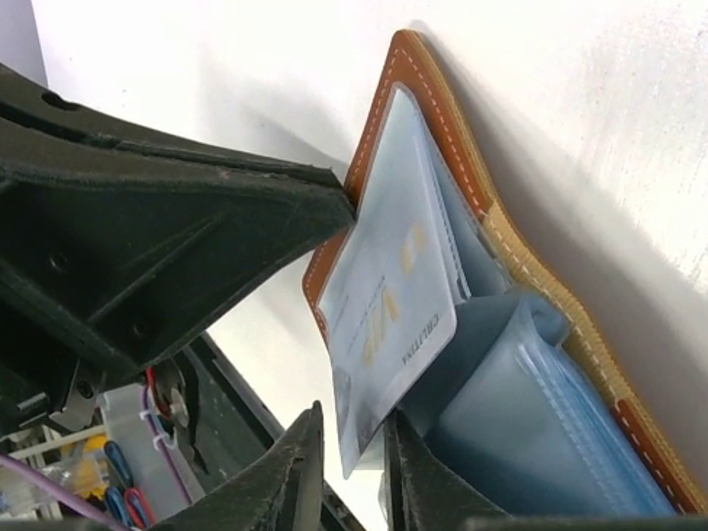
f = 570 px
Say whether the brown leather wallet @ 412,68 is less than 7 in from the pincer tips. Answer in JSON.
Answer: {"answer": true}
